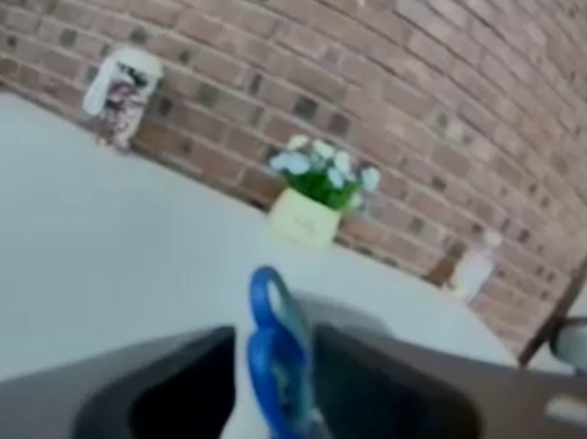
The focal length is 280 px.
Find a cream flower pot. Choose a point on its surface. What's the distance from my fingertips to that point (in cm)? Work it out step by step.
Where the fingertips would meet: at (289, 318), depth ≈ 11.0 cm
Cream flower pot: at (299, 219), depth ≈ 47.4 cm
Ahead = object depth - fingertip depth = 47.4 - 11.0 = 36.4 cm
Right of the fingertips ≈ 4.1 cm
Down from the fingertips ≈ -0.3 cm
Distance = sqrt(ahead^2 + right^2 + down^2) = sqrt(36.4^2 + 4.1^2 + (-0.3)^2) = 36.6 cm
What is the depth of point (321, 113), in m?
0.540
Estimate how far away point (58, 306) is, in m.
0.162
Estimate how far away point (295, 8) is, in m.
0.488
